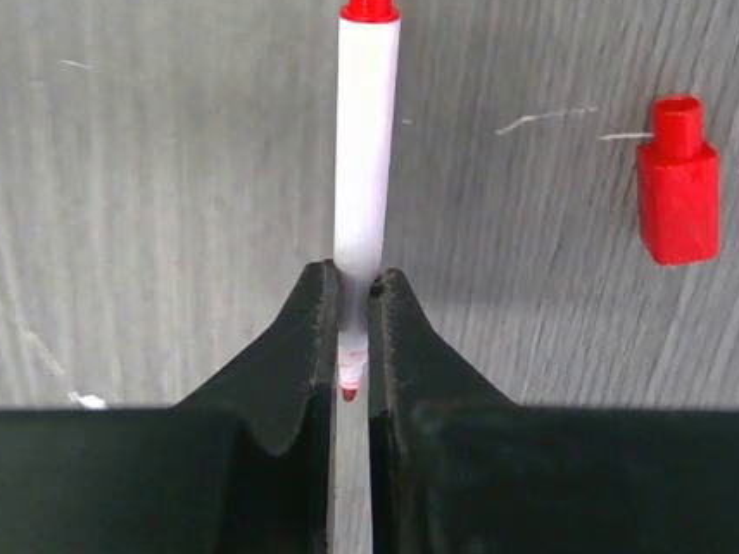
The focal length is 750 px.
### Hey, how wide's the red cap at (677, 156)?
Roughly 1.4 centimeters.

### Measure how far the red cap at (677, 156) and the white-barrelled pen at (372, 14) are from each other.
Roughly 6.9 centimeters.

### What is the distance between the camera and the red cap at (677, 156)?
Roughly 14.5 centimeters.

